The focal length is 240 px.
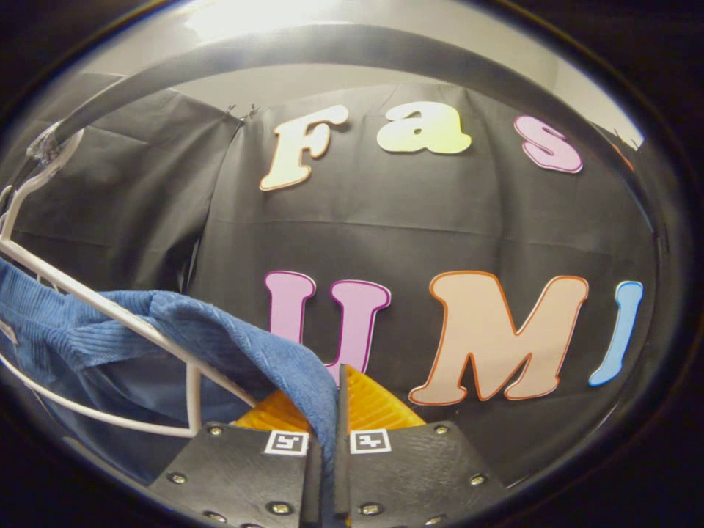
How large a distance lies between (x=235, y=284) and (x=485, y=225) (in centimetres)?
62.2

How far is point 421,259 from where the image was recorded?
424mm

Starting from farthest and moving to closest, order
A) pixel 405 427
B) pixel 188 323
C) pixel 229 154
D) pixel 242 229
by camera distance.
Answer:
1. pixel 229 154
2. pixel 242 229
3. pixel 188 323
4. pixel 405 427

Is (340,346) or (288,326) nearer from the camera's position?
(340,346)

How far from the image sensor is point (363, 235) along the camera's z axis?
475 mm

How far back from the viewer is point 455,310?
37.0cm

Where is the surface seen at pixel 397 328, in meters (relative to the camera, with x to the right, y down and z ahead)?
(0.087, 0.136, 0.415)

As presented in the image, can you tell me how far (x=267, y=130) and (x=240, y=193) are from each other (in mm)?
319

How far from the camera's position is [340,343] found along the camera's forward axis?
0.450m

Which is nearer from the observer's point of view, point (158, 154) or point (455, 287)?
point (455, 287)

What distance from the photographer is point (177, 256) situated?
23.05 inches

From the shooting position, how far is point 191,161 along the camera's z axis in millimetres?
595

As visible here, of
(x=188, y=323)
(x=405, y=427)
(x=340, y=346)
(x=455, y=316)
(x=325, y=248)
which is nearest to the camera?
(x=405, y=427)

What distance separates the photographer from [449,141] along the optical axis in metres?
0.454

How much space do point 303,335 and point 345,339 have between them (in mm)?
99

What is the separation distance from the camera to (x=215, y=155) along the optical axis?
0.694m

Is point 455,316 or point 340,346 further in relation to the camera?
point 340,346

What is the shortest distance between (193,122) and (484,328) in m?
1.135

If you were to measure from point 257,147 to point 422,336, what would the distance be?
830mm

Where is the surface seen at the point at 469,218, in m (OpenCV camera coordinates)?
(0.231, -0.100, 0.406)

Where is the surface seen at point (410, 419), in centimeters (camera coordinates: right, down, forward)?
(2.7, 7.4, 7.6)

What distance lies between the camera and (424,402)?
0.372 meters

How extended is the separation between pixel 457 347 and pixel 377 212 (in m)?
0.341
